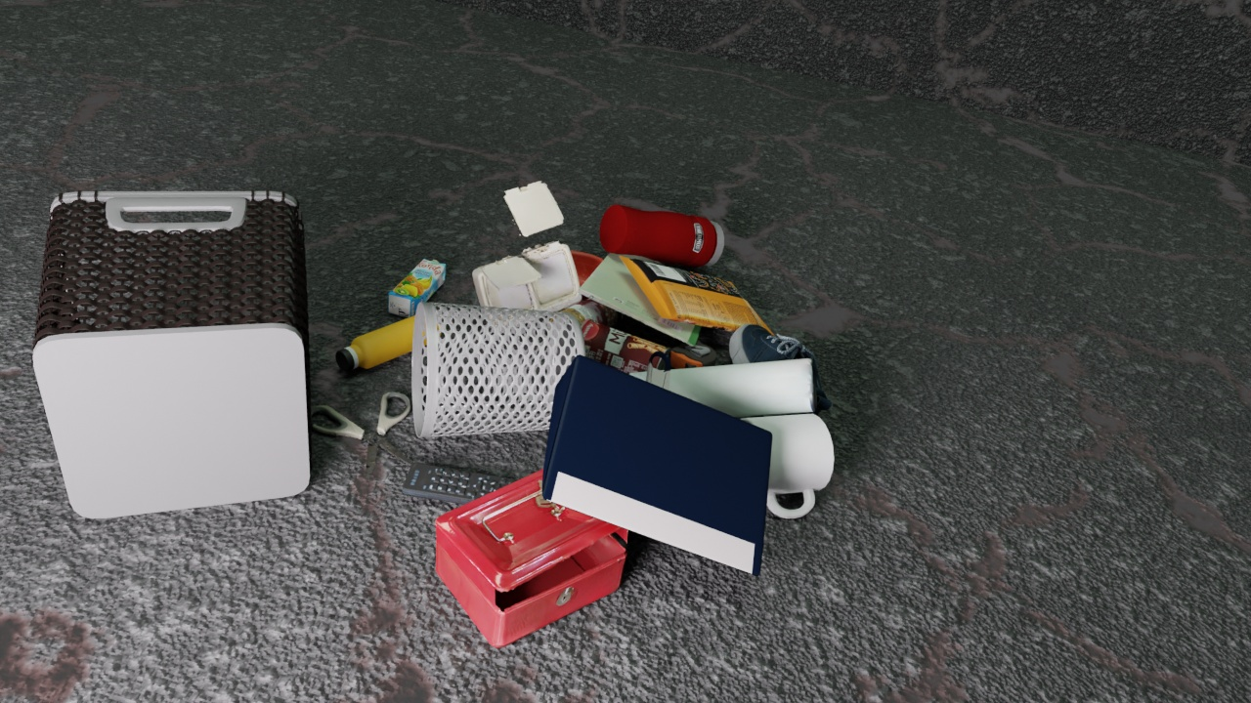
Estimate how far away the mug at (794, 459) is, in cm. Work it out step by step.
Edges: (788, 414), (788, 519)
Physical size parallel to the image plane ≈ 12.3 cm
Size in the image = 519 − 414 = 105 px
Focal length ≈ 900 px
Distance from the camera = focal length × physical size / size in the image = 900 × 12.3 / 105 = 105.4 cm
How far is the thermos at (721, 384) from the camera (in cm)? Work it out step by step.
Edges: (630, 375), (811, 363)
Physical size parallel to the image plane ≈ 22.3 cm
Size in the image = √((811 − 630)² + (375 − 363)²) = 181 px
Distance from the camera = focal length × physical size / size in the image = 900 × 22.3 / 181 = 110.9 cm
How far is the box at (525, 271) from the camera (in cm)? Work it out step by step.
Edges: (537, 181), (537, 310)
Physical size parallel to the image plane ≈ 17.7 cm
Size in the image = 310 − 181 = 129 px
Distance from the camera = focal length × physical size / size in the image = 900 × 17.7 / 129 = 123.5 cm
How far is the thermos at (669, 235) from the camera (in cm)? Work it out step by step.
Edges: (599, 226), (724, 247)
Physical size parallel to the image plane ≈ 20.5 cm
Size in the image = √((724 − 599)² + (247 − 226)²) = 127 px
Distance from the camera = focal length × physical size / size in the image = 900 × 20.5 / 127 = 145.3 cm
